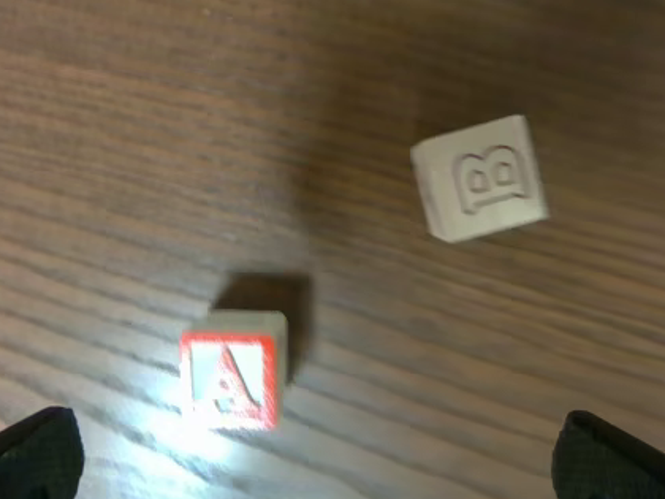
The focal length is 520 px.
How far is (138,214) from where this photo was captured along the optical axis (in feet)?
0.598

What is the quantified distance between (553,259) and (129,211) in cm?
15.1

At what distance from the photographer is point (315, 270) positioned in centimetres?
18.3

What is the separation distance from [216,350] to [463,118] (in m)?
0.112

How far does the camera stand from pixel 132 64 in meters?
0.177

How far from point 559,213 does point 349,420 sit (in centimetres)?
10.4

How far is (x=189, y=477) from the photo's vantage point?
19.2cm

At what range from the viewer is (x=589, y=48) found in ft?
0.571

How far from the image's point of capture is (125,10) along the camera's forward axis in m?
0.175

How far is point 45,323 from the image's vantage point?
0.614ft

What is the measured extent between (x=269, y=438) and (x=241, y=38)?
0.143m

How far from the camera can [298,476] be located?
0.627ft

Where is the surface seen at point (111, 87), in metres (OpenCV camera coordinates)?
(-0.078, -0.057, 0.178)

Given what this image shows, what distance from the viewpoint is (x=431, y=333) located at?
0.185 m

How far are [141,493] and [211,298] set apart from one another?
8.2cm

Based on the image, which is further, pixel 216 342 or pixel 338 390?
pixel 338 390

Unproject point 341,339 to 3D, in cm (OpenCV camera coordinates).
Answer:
(0.3, 3.2, 18.5)

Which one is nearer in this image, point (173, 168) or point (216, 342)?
point (216, 342)

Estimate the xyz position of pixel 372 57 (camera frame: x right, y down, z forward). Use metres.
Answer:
(0.013, -0.065, 0.176)

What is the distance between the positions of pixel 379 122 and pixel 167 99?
7.4 centimetres

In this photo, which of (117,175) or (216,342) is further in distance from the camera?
(117,175)
